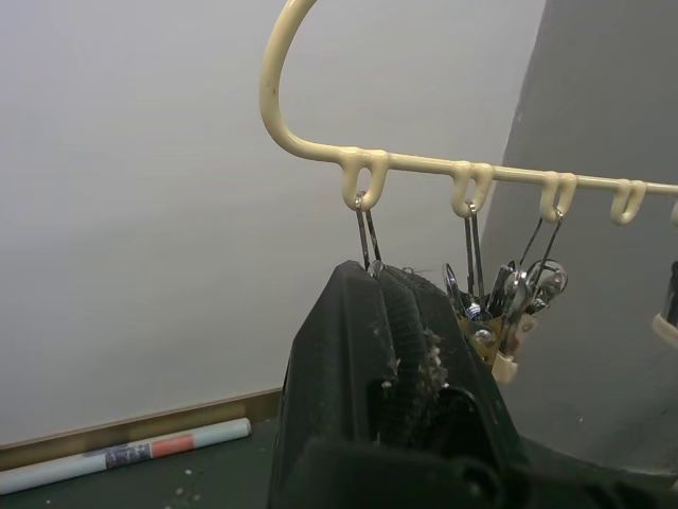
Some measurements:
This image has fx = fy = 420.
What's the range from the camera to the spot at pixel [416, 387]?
6.5 centimeters.
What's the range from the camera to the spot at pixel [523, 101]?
95.4 centimeters.
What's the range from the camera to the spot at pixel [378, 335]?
6.8 centimeters.
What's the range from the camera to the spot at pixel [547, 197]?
16.6 centimeters.
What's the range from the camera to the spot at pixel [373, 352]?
6.5 centimeters.
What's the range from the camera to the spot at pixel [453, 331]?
7.2 centimeters.
